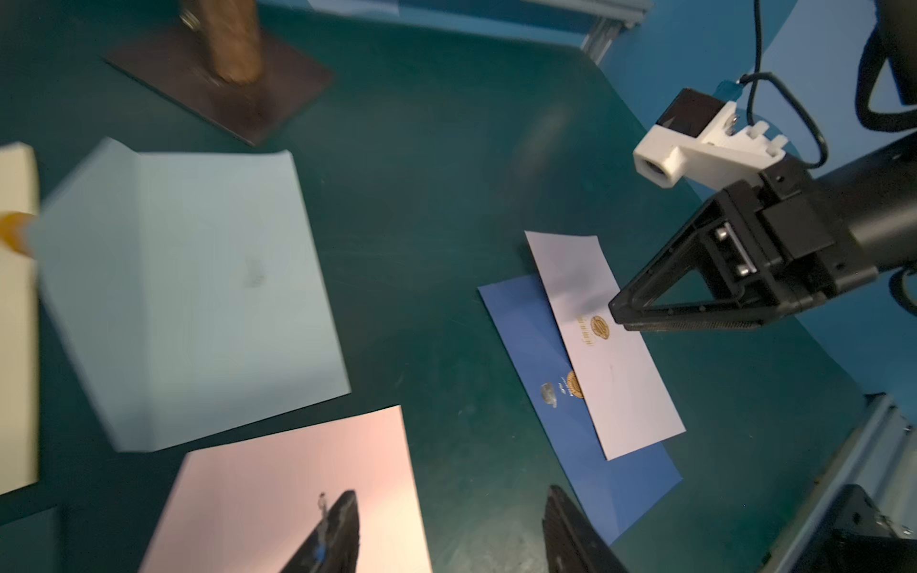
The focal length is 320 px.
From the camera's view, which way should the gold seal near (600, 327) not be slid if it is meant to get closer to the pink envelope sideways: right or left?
Right

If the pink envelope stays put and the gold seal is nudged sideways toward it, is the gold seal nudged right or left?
Left

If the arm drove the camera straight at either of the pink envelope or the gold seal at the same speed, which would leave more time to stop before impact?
The gold seal

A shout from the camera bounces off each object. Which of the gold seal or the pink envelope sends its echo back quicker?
The pink envelope

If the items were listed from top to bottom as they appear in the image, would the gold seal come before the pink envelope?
Yes

